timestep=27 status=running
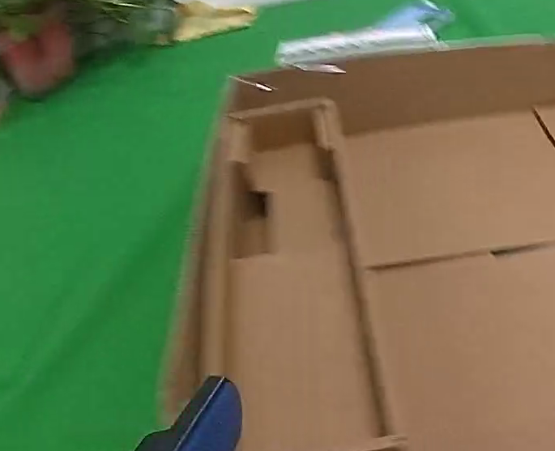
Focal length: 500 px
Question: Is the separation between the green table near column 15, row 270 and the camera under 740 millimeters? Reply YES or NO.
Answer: YES.

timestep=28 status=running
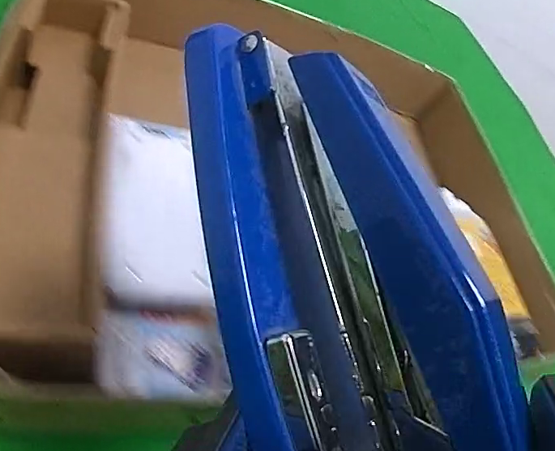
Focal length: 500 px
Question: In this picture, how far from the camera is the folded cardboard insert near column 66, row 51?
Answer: 331 millimeters.

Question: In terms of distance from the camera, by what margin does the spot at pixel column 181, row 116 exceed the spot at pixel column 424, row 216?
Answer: 305 millimeters.

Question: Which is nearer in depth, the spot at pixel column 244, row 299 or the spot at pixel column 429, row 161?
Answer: The spot at pixel column 244, row 299.

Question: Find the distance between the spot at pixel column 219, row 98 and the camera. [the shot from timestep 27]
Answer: 597 millimeters.

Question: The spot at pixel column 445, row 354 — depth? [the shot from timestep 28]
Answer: 96 millimeters.

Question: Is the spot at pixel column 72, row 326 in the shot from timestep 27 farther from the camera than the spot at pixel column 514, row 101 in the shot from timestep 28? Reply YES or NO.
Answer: NO.

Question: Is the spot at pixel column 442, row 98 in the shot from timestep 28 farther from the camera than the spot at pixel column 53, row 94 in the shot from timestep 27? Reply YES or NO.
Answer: NO.

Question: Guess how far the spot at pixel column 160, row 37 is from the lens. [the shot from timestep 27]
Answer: 828 millimeters.

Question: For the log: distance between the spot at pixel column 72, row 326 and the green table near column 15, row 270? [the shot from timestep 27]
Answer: 128 millimeters.

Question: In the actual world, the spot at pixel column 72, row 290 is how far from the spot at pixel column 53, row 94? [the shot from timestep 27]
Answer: 539 millimeters.

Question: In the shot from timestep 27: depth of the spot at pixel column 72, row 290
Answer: 399 millimeters.

